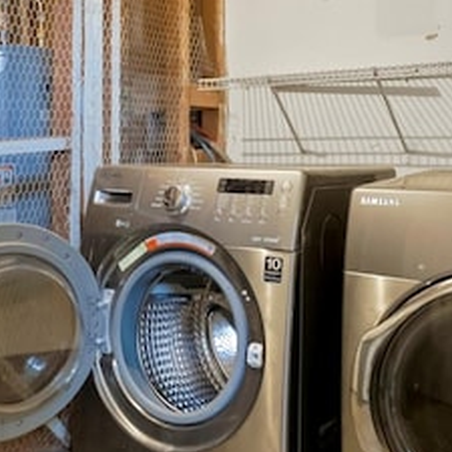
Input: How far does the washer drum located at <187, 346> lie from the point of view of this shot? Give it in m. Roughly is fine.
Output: ~1.66 m
